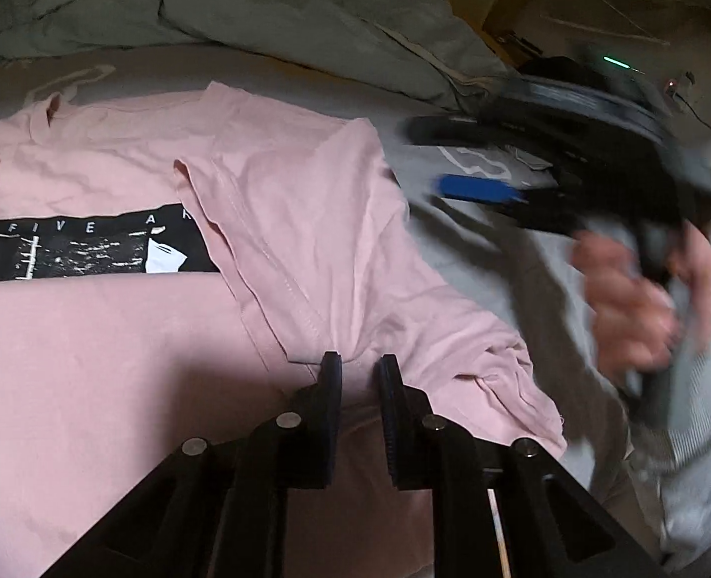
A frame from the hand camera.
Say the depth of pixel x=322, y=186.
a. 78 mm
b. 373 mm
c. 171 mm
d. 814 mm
c
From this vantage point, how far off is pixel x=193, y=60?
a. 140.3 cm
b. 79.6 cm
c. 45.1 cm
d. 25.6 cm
d
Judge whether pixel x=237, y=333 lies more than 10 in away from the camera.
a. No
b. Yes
a
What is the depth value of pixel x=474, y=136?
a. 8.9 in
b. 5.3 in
b
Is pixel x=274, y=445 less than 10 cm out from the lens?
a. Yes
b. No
a
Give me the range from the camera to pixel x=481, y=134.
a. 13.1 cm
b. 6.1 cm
a
